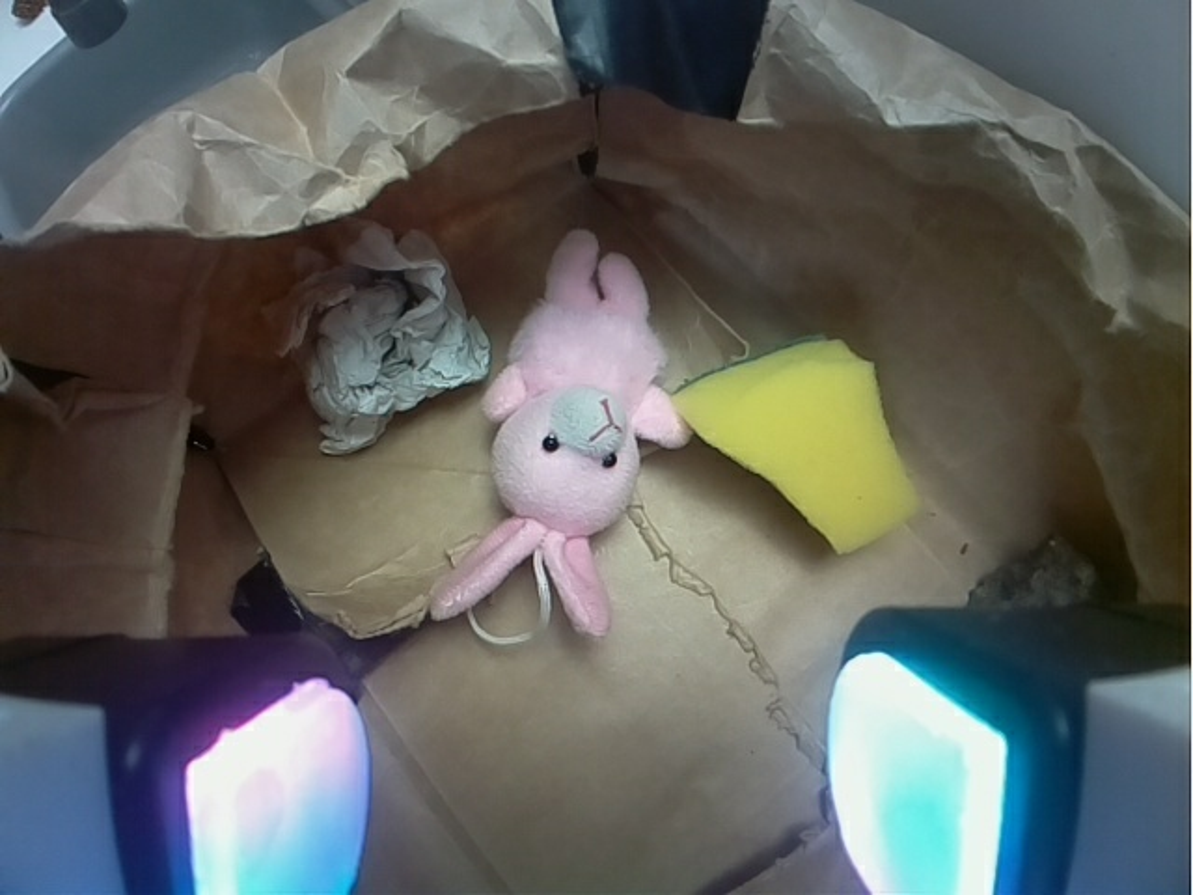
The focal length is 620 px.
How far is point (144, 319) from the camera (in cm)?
11.8
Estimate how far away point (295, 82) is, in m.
0.11
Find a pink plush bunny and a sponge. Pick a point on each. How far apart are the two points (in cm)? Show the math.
Pink plush bunny: pixel (573, 396), depth ≈ 14.7 cm
Sponge: pixel (793, 414), depth ≈ 15.2 cm
Offset in the image plane ≈ 5.5 cm
Depth offset = 15.2 - 14.7 = 0.5 cm
Distance = √(offset in the image plane² + depth offset²) = √(5.5² + 0.5²) = 5.5 cm
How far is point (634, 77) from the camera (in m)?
0.10
